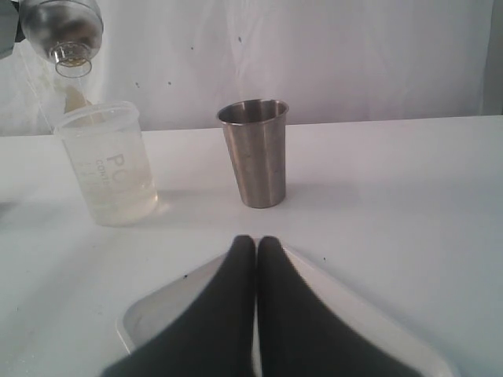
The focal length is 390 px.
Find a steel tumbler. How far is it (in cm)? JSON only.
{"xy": [254, 154], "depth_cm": 45.6}
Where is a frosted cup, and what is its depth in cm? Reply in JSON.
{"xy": [110, 165], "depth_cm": 47.0}
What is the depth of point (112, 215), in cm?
50.5
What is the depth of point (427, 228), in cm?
42.3
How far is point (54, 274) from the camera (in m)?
0.443
